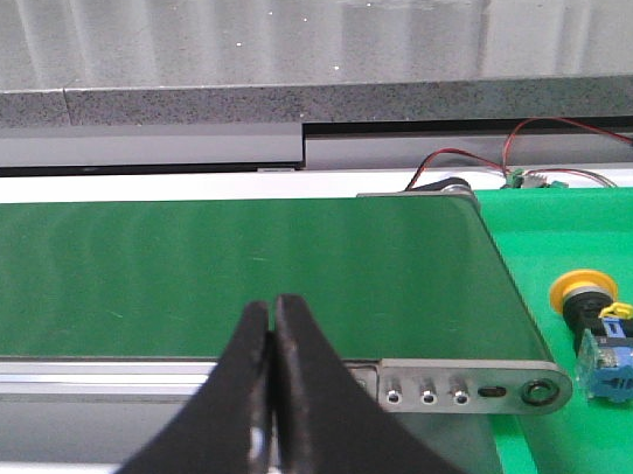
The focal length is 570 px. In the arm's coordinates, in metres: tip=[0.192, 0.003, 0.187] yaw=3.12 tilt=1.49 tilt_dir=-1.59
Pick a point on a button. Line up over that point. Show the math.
Button: at (598, 322)
Spot straight below the gripper: below the image
Error right in the image: about 0.172 m
Error up in the image: about 0.172 m
Image right, in the arm's axes = (cos(yaw), sin(yaw)) = (cos(3.12), sin(3.12)) = (-1.000, 0.022)
Image up, in the arm's axes = (-sin(yaw), cos(yaw)) = (-0.022, -1.000)
Move = error right * image right + error up * image up = 0.172 * (-1.000, 0.022) + 0.172 * (-0.022, -1.000) = (-0.176, -0.168) m
Goal = tip + move = (0.192, 0.003) + (-0.176, -0.168) = (0.016, -0.165) m
Length of the move = sqrt((-0.176)^2 + (-0.168)^2) = 0.243 m
Lined up already (within 0.02 m)? 0.243 >= 0.02, so no
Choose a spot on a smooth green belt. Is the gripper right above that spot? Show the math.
Smooth green belt: at (192, 271)
Spot straight below the gripper: below the image
Error right in the image: about -0.053 m
Error up in the image: about 0.182 m
Image right, in the arm's axes = (cos(yaw), sin(yaw)) = (cos(3.12), sin(3.12)) = (-1.000, 0.022)
Image up, in the arm's axes = (-sin(yaw), cos(yaw)) = (-0.022, -1.000)
Move = error right * image right + error up * image up = -0.053 * (-1.000, 0.022) + 0.182 * (-0.022, -1.000) = (0.049, -0.183) m
Goal = tip + move = (0.192, 0.003) + (0.049, -0.183) = (0.241, -0.180) m
Length of the move = sqrt(0.049^2 + (-0.183)^2) = 0.189 m
Lined up (within 0.02 m)? 0.189 >= 0.02, so no
